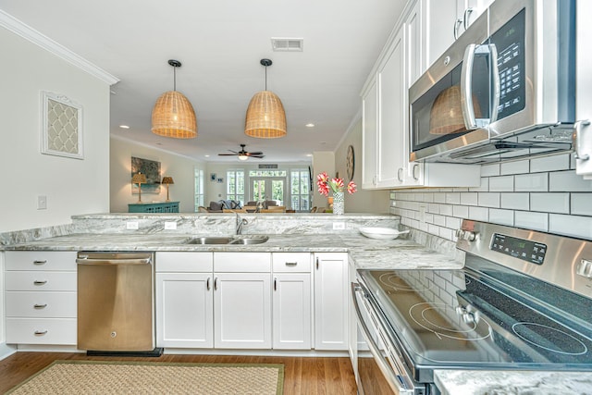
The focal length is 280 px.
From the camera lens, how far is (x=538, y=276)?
98cm

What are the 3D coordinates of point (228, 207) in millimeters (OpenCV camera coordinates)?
(-2535, 385, 10461)

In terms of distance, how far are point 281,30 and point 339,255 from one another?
1.70 m

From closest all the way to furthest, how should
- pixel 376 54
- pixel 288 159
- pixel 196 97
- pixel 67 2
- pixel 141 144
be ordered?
pixel 67 2
pixel 376 54
pixel 196 97
pixel 141 144
pixel 288 159

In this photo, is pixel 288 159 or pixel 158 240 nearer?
pixel 158 240

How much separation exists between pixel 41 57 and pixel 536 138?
3.25m

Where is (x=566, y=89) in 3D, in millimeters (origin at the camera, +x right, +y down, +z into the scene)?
(583, -233, 597)

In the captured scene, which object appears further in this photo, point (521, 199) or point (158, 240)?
point (158, 240)

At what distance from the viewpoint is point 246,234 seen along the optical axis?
101 inches

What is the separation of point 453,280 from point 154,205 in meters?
7.13

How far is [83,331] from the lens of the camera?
2.02 meters

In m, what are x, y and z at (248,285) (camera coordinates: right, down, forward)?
(-0.34, 0.63, 2.00)

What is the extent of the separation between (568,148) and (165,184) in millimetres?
8270

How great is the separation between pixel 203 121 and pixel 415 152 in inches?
160

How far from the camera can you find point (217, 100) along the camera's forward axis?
354cm

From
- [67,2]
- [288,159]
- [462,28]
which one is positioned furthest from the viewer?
[288,159]

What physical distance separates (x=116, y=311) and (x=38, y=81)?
194 cm

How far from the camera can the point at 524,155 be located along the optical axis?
3.60 ft

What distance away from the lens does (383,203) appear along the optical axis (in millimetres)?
3115

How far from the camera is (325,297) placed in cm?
199

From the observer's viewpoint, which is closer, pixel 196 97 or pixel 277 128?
pixel 277 128

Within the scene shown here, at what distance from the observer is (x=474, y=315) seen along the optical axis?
2.95ft

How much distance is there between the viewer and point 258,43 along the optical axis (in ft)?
7.23
